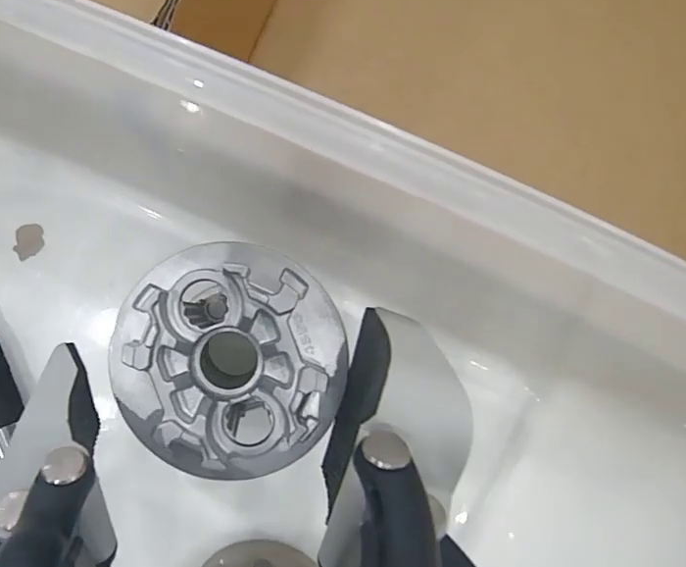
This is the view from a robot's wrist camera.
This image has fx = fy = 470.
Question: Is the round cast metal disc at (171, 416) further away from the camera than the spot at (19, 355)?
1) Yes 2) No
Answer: 2)

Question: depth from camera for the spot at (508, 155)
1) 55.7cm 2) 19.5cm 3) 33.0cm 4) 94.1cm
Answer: 2)

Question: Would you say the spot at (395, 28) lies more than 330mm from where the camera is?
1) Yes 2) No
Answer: 2)

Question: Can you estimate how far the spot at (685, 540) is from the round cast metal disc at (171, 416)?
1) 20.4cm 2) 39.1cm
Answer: 1)

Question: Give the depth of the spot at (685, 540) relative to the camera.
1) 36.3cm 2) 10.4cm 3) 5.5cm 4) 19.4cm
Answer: 4)

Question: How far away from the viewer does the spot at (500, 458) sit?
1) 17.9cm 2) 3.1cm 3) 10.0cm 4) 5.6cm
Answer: 1)

